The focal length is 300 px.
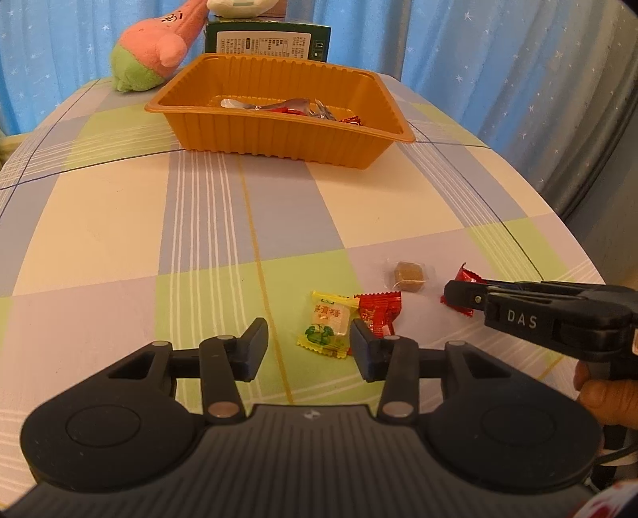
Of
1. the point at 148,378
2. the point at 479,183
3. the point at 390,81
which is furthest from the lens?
the point at 390,81

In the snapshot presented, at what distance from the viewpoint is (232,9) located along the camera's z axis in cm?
33.8

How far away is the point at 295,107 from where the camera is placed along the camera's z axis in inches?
12.84

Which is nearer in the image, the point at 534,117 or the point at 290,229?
the point at 290,229

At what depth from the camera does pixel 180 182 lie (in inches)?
10.51

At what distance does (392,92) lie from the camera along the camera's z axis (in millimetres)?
567

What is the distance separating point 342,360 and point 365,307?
0.040 m

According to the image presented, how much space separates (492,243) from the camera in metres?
0.281

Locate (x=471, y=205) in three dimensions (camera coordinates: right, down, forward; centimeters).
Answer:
(19.5, -5.6, 32.1)

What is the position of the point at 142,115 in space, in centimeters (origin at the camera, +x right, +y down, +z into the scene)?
(-24.7, -19.9, 35.2)

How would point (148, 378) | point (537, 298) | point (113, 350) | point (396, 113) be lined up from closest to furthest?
point (148, 378), point (537, 298), point (113, 350), point (396, 113)

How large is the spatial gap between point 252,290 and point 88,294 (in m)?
0.127

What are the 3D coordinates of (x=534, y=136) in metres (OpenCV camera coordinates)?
(0.844, -0.437, 0.824)

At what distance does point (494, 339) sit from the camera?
0.202 meters

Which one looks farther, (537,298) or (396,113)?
(396,113)

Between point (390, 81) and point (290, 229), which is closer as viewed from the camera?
point (290, 229)

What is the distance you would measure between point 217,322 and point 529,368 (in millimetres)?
249

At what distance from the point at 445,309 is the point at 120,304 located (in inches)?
9.60

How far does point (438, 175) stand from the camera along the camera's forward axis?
35.1 centimetres

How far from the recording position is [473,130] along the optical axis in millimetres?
885

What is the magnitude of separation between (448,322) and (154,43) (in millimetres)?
571

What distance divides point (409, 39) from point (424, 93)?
0.203 m

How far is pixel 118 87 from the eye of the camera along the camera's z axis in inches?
15.68
